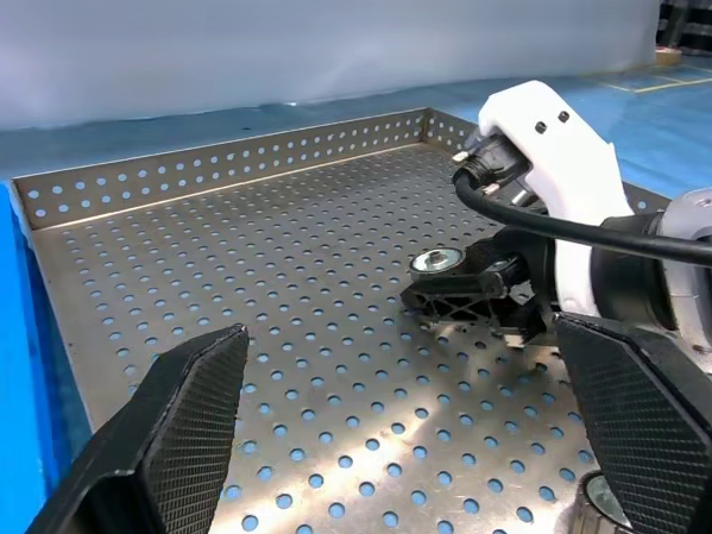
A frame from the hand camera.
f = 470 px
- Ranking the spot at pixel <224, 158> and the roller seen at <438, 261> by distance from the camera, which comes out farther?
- The spot at pixel <224, 158>.
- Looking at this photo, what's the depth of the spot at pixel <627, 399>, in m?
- 0.076 meters.
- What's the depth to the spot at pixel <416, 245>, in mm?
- 367 millimeters.
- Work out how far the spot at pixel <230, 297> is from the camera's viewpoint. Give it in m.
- 0.305 meters.
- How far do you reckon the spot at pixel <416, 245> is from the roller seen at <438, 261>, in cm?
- 8.8 centimeters.
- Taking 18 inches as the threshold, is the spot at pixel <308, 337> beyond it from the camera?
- No.
